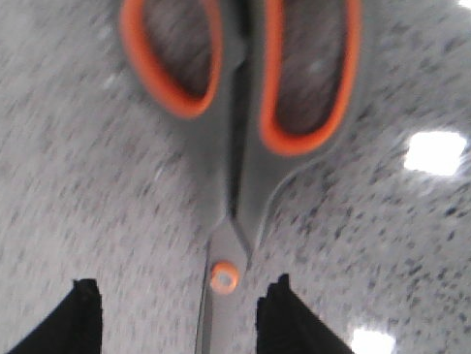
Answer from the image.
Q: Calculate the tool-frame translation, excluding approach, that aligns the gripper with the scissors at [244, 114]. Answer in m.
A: It's 0.021 m to the right and 0.039 m up.
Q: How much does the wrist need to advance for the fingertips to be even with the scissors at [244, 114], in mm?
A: Looks like 50 mm.
